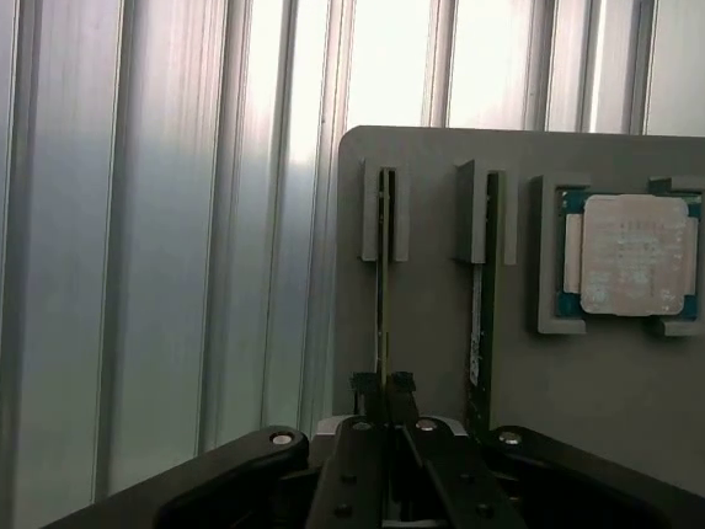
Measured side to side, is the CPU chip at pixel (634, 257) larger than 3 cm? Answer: yes
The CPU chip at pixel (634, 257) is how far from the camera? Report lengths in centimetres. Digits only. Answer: 17.1
